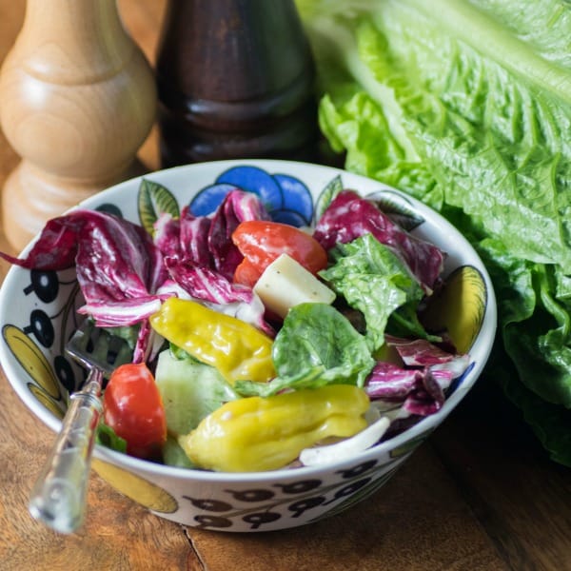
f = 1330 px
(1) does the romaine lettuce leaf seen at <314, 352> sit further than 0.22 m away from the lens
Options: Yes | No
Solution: Yes
